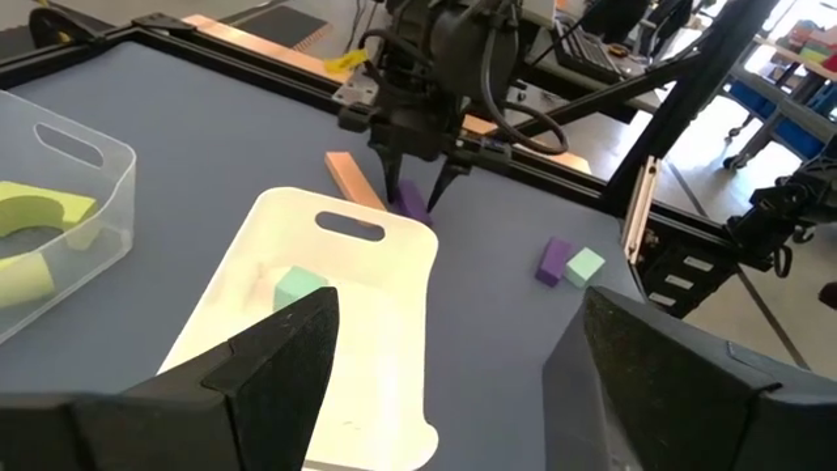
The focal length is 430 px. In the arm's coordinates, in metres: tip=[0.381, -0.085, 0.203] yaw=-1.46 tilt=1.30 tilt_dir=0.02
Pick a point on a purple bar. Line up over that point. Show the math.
Purple bar: pixel (413, 202)
Spot straight below the gripper: below the picture
Error right in the picture ≈ 0.036 m
Error up in the picture ≈ 0.339 m
Picture right, in the arm's axes = (cos(yaw), sin(yaw)) = (cos(-1.46), sin(-1.46)) = (0.111, -0.994)
Picture up, in the arm's axes = (-sin(yaw), cos(yaw)) = (0.994, 0.111)
Move = error right · picture right + error up · picture up = 0.036 · (0.111, -0.994) + 0.339 · (0.994, 0.111) = (0.341, 0.002) m
New position = tip + move = (0.381, -0.085) + (0.341, 0.002) = (0.722, -0.083) m
Distance to move = √(0.341² + 0.002²) = 0.341 m
Already lined up (within 0.02 m)? 0.341 ≥ 0.02, so no
